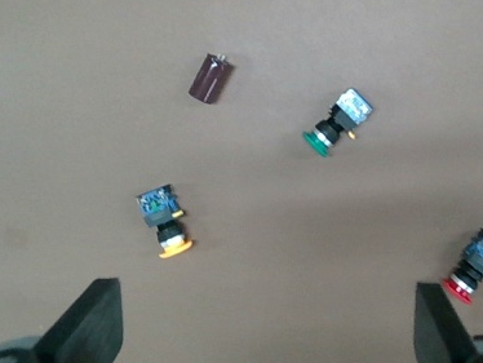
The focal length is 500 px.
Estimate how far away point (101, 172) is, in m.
0.599
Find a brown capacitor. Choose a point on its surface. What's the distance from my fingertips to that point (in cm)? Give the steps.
Where the fingertips would meet: at (272, 292), depth ≈ 16.4 cm
Brown capacitor: at (215, 72), depth ≈ 55.5 cm
Forward = object depth - fingertip depth = 55.5 - 16.4 = 39.1 cm
Right of the fingertips ≈ -9.0 cm
Down from the fingertips ≈ -10.1 cm
Distance = √(forward² + right² + down²) = √(39.1² + (-9.0)² + (-10.1)²) = 41.4 cm
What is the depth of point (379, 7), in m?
0.559
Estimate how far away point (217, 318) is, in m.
0.599
